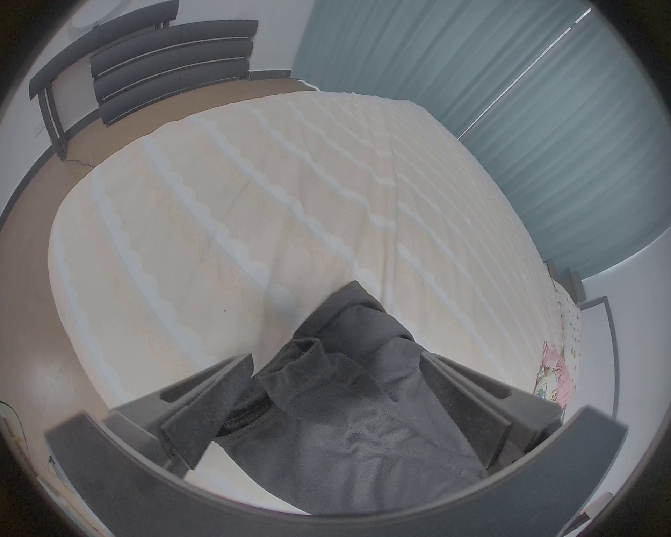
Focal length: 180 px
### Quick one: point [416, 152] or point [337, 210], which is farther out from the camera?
When point [337, 210] and point [416, 152] are compared by camera distance, the farther is point [416, 152].

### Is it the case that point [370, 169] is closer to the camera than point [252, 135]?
no

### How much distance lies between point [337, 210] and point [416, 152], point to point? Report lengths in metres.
In the real scene, point [337, 210] and point [416, 152] are separated by 0.345 m, point to point.

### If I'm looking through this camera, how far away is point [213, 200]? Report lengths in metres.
Relative to the camera, point [213, 200] sits at a depth of 0.154 m.

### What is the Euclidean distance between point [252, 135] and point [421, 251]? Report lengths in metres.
The 3D distance between point [252, 135] and point [421, 251] comes to 0.285 m.

